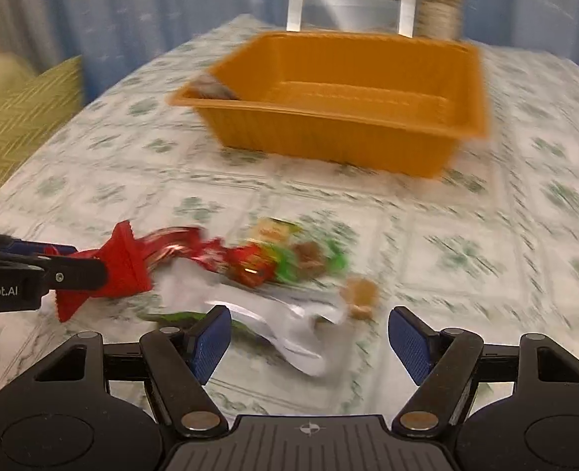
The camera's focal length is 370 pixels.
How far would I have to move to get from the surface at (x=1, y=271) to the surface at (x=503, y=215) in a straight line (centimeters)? 30.6
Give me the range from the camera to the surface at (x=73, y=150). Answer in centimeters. 40.0
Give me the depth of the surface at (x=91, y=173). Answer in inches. 13.8
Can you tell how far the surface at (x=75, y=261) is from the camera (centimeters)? 17.8
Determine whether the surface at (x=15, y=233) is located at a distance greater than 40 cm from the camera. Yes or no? no
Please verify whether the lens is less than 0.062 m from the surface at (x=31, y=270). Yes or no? no
